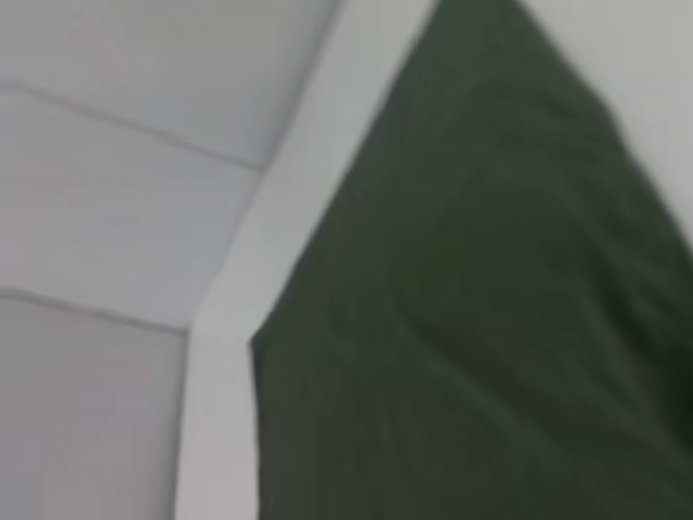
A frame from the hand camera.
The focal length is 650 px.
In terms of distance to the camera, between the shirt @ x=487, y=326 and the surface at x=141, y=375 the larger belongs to the surface at x=141, y=375.
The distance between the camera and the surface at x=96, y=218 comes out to 106.0 centimeters.
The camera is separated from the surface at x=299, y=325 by 72.9 centimeters.
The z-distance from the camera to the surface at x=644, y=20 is 35.9 centimeters.
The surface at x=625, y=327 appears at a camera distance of 30.9 centimeters.
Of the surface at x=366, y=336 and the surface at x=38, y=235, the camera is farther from the surface at x=38, y=235.
